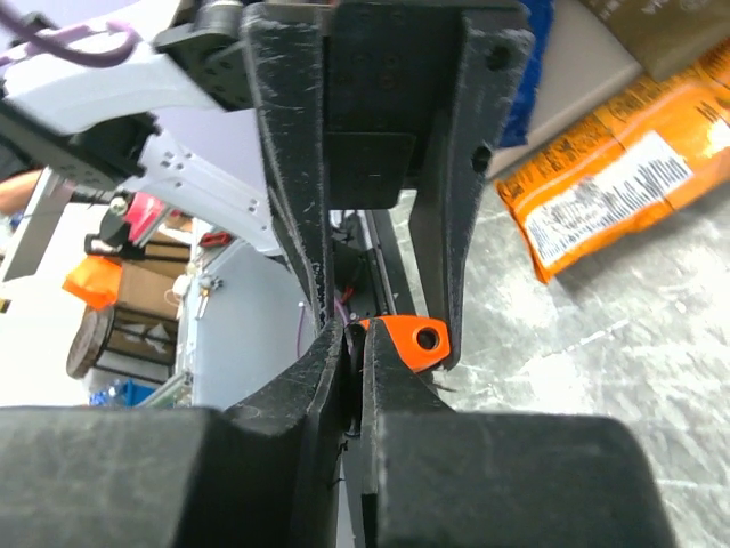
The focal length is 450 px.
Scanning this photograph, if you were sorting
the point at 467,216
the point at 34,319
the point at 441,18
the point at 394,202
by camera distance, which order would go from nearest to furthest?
1. the point at 441,18
2. the point at 467,216
3. the point at 394,202
4. the point at 34,319

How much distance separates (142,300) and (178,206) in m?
2.064

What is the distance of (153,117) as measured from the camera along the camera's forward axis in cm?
43.5

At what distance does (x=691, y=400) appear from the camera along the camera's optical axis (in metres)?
0.354

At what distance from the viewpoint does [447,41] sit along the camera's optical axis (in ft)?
0.470

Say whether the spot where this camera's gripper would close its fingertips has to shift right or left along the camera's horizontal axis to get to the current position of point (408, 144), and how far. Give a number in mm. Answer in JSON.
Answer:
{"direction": "right", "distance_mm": 19}

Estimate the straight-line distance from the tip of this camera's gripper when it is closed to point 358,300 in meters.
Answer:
0.506

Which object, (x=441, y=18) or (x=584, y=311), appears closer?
(x=441, y=18)

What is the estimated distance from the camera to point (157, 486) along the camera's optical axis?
0.100 feet

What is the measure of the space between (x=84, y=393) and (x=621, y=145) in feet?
8.286

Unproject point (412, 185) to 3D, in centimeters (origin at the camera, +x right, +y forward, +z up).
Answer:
(1.8, 20.2, 3.9)

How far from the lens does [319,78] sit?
134 millimetres

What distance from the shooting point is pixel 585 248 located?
0.414 metres

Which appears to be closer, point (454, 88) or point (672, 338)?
point (454, 88)

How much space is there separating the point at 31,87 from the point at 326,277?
0.312 m

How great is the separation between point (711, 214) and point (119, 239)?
73.86 inches

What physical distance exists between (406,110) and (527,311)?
1.186 ft

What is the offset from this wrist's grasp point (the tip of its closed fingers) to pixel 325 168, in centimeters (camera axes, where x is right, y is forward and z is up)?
(-1.1, 0.6, 5.4)

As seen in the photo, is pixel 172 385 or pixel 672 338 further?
pixel 172 385

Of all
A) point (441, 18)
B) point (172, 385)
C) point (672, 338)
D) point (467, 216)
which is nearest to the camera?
point (441, 18)

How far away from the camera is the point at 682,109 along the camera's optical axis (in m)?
0.393

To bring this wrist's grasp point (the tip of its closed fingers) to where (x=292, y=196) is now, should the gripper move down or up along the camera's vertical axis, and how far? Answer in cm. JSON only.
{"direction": "up", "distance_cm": 4.3}

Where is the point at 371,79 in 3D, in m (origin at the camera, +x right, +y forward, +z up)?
(-0.001, 0.152, 0.065)

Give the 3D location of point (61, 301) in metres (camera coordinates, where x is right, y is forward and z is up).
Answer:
(-1.605, 2.280, -0.156)

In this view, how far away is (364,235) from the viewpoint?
0.705 metres

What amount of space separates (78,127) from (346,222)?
426mm

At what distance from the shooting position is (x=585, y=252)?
415mm
